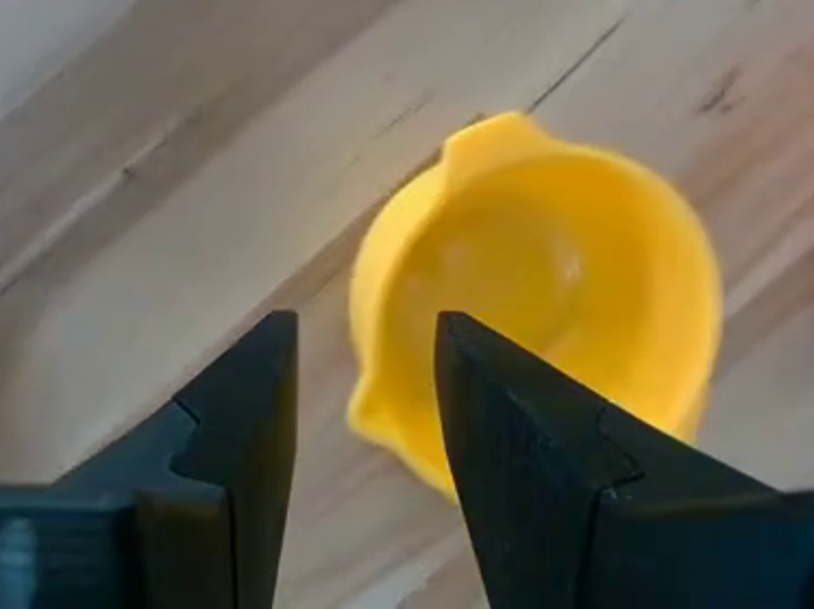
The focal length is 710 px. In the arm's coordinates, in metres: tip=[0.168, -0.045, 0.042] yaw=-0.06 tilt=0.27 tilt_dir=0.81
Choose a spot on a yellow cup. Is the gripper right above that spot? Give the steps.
Yellow cup: pixel (547, 305)
Going straight down, the gripper lands at: (313, 270)
Error right in the picture ~ 0.056 m
Error up in the picture ~ -0.010 m
Picture right, in the arm's axes = (cos(yaw), sin(yaw)) = (cos(-0.06), sin(-0.06)) = (0.998, -0.060)
Picture up, in the arm's axes = (-sin(yaw), cos(yaw)) = (0.060, 0.998)
Move = error right * picture right + error up * picture up = 0.056 * (0.998, -0.060) + (-0.010) * (0.060, 0.998) = (0.055, -0.013) m
Goal = tip + move = (0.168, -0.045) + (0.055, -0.013) = (0.223, -0.058) m
Length of the move = sqrt(0.055**2 + (-0.013)**2) = 0.057 m
Lined up (within 0.02 m)? 0.057 >= 0.02, so no
